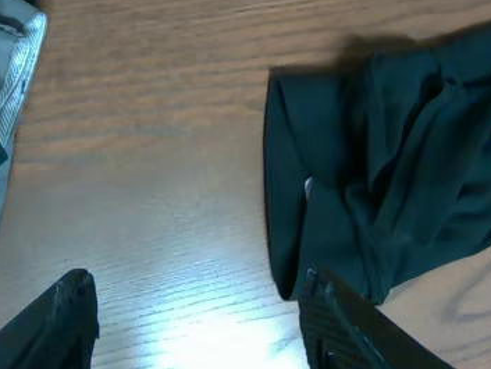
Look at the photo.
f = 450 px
(1) How far in front of the tool tip does the dark fabric located at (476, 132) sit along the gripper's pointing direction, ignoring sideways offset?
a. 0.515m b. 1.007m c. 0.263m
Solution: c
(2) Give the horizontal offset in the image from the fingertips to the dark fabric located at (476, 132).
a. left by 0.229m b. right by 0.229m
Solution: b
